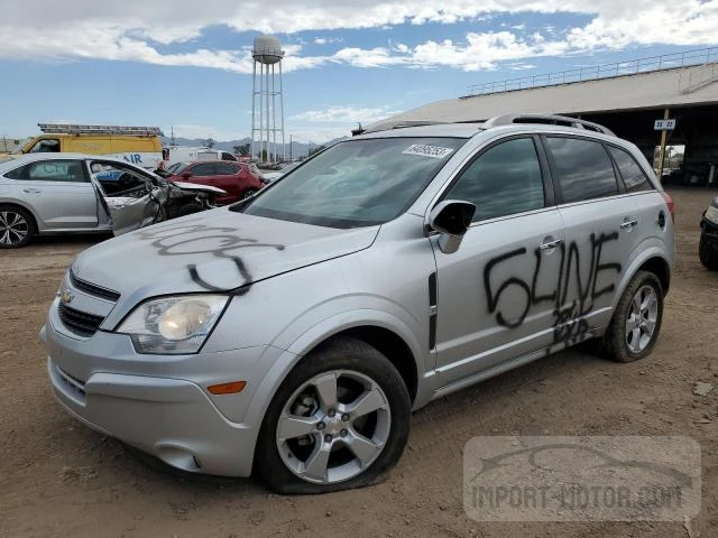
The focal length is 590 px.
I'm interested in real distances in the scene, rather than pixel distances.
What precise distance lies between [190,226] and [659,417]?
2970 mm

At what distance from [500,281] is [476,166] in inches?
25.8

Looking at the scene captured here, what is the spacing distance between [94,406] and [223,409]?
57 cm

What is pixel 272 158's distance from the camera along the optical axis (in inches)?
2790

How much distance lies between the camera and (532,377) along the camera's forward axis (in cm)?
412

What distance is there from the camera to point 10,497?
2635 mm

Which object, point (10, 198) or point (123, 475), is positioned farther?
point (10, 198)

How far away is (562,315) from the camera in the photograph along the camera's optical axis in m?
3.62

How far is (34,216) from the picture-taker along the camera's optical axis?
9.32 metres

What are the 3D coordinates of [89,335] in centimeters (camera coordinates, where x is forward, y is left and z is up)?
(247, 114, -28)

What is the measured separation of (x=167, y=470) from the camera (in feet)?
8.11

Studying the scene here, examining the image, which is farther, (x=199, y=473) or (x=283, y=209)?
(x=283, y=209)

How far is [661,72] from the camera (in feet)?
124

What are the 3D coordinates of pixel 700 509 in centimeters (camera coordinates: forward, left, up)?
(262, -153, -108)

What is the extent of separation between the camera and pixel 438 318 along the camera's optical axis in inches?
114

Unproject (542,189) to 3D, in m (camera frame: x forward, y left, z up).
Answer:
(3.57, -1.12, 0.48)

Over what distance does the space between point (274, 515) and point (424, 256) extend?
4.45 feet

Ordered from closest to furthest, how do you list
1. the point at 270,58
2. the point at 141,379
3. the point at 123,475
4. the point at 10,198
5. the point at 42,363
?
the point at 141,379 < the point at 123,475 < the point at 42,363 < the point at 10,198 < the point at 270,58

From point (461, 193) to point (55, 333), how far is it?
2.11m

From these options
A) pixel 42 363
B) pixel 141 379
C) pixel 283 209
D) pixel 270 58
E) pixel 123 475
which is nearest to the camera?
pixel 141 379

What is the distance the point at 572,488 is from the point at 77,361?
7.53 feet

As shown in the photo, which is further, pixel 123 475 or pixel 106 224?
pixel 106 224

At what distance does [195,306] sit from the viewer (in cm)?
232
